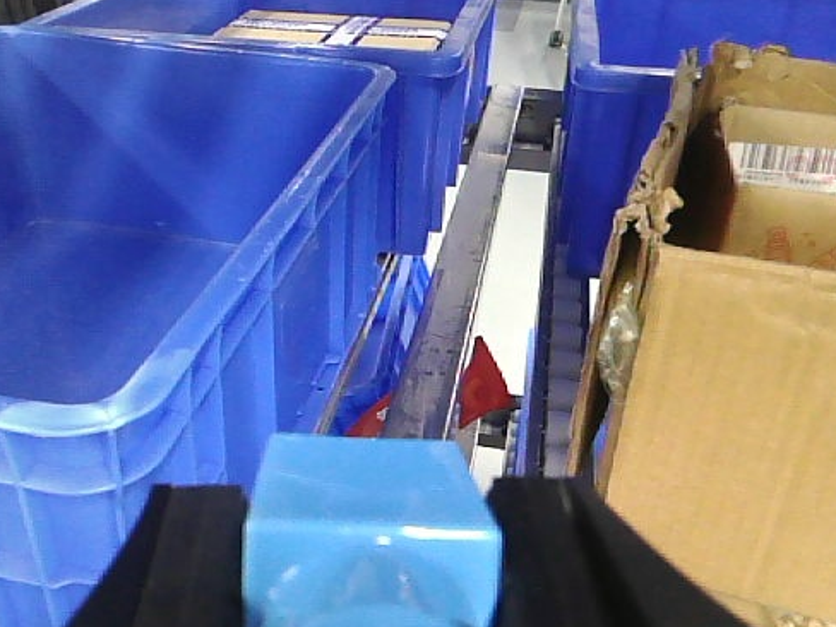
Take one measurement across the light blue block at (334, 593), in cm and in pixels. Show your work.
Physical size ≈ 2.8 cm
Opposite edges: (244, 593), (497, 593)
Size in the image = 497 − 244 = 253 px
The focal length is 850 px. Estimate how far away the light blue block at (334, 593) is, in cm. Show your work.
Depth = focal length × physical size ÷ size in the image = 850 × 2.8 ÷ 253 = 9.4 cm
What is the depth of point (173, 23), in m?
0.918
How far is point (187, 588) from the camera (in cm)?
9.0
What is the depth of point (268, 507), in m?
0.098
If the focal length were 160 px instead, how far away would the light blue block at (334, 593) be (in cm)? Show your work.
Depth = focal length × physical size ÷ size in the image = 160 × 2.8 ÷ 253 = 1.8 cm
